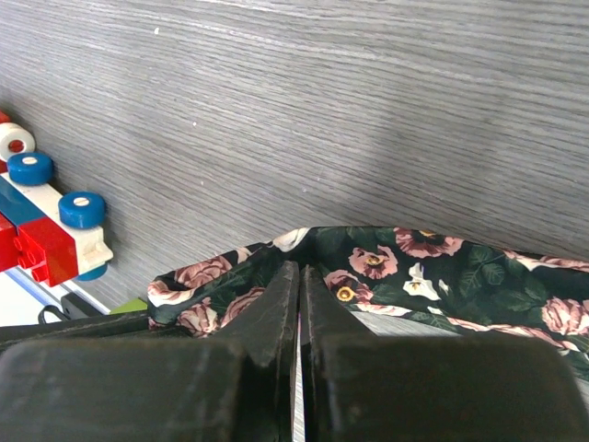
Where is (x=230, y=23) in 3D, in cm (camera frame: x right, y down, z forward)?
(-2.6, -8.0, 16.3)

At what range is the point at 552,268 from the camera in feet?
0.367

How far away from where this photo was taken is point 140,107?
0.216 meters

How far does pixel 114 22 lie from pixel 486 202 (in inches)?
7.71

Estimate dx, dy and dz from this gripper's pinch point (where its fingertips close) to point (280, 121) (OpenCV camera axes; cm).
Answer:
(-0.8, -6.1, 1.6)

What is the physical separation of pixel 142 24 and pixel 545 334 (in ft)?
0.692

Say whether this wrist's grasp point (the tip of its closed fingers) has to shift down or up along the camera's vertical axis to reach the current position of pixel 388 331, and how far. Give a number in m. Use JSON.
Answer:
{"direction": "down", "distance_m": 0.028}

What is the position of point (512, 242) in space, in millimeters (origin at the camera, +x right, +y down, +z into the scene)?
(71, 7, 128)

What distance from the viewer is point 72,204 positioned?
26.0 centimetres

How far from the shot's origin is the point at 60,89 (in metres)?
0.257

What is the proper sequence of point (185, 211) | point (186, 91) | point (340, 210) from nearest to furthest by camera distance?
point (340, 210), point (186, 91), point (185, 211)

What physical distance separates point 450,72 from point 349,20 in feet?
0.128

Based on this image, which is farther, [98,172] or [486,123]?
[98,172]

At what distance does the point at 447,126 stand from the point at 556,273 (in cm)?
5.5

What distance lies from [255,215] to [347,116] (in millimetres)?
70

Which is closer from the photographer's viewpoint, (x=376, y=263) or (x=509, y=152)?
(x=509, y=152)

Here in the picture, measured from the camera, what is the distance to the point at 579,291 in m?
0.108

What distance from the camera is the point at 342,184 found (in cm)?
15.8

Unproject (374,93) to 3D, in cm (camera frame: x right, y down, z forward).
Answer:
(2.8, -4.4, 13.8)

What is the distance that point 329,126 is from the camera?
15.3 centimetres

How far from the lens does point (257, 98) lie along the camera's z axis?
0.168m

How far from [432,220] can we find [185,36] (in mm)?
134

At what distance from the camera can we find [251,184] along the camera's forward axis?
0.187m

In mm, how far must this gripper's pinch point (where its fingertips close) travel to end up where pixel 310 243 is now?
12

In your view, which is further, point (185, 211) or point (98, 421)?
point (185, 211)

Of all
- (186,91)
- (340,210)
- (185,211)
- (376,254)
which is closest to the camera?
(376,254)

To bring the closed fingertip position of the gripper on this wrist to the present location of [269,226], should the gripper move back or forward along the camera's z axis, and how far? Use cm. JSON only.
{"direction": "forward", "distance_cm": 4.1}
